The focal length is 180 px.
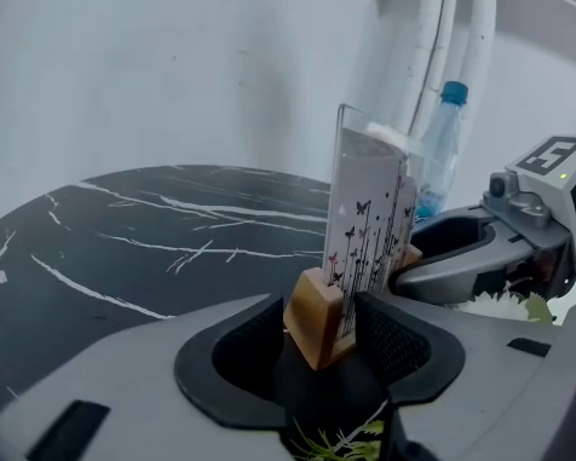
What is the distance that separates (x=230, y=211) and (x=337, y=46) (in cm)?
71.0

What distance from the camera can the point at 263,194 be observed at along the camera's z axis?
12.85 inches

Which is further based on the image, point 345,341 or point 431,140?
point 431,140

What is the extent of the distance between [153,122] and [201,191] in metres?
0.202

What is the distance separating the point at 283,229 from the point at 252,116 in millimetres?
373

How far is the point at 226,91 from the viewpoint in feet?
1.170

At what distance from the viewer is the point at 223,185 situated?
12.90 inches

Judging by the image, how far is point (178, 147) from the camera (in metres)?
0.360

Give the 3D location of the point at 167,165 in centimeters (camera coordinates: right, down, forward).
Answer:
(-27.4, -13.7, 36.6)

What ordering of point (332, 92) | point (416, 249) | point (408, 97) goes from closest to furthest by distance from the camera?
point (416, 249)
point (408, 97)
point (332, 92)

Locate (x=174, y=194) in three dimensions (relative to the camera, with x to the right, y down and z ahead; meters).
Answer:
(-0.178, -0.052, 0.267)

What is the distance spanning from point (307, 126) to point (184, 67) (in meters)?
0.428

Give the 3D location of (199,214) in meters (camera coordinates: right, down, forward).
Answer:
(-0.115, -0.018, 0.230)

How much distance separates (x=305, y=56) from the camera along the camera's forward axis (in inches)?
16.34

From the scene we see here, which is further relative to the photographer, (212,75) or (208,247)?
(212,75)

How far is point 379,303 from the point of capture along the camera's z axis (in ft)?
0.255

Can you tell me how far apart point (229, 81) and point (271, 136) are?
19.7 centimetres

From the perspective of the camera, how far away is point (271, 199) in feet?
1.024

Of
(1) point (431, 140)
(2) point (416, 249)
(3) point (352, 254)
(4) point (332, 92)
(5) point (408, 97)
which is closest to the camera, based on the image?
(3) point (352, 254)

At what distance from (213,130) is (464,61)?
0.772 metres

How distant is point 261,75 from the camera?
1.253 ft

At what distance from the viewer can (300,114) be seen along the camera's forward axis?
0.530 metres

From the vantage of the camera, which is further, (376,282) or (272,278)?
(272,278)
